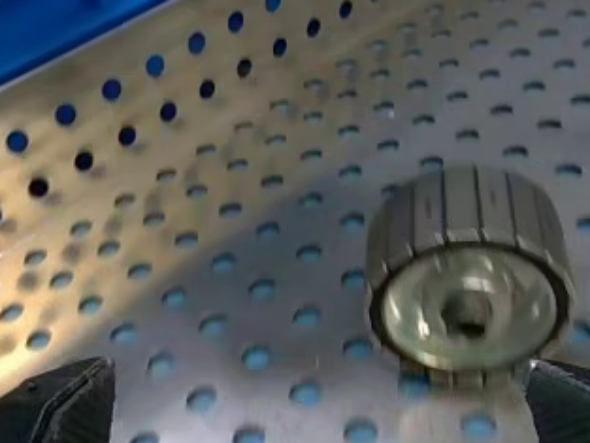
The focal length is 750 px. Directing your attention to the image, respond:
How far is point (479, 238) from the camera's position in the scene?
148mm

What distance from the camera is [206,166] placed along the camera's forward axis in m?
0.251

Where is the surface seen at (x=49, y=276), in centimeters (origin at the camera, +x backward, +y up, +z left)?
(-21.7, -1.6, 7.2)

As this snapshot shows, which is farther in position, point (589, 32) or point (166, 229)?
point (589, 32)

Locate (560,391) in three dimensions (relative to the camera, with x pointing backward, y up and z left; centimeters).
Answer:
(-9.5, -2.2, -3.4)

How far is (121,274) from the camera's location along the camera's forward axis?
0.215m

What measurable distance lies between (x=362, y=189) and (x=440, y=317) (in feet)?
0.266

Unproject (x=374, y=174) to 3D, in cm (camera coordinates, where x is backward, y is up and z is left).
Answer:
(-23.8, 1.4, -2.5)

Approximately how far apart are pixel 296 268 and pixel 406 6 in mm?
148

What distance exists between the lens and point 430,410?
0.162 metres

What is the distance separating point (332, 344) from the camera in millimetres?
182

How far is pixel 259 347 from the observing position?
184 mm

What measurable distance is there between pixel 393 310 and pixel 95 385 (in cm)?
8.2

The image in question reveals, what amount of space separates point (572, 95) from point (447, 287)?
0.128m

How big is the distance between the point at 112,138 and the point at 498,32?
15.2cm

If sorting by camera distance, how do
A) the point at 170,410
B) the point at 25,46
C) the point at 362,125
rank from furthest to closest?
1. the point at 362,125
2. the point at 25,46
3. the point at 170,410

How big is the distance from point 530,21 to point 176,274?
0.174 meters

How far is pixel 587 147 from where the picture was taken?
23.1 cm

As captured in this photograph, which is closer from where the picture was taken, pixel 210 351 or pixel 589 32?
pixel 210 351

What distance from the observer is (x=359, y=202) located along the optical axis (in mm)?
228

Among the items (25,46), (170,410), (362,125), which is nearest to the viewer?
(170,410)

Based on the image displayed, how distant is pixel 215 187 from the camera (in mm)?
242
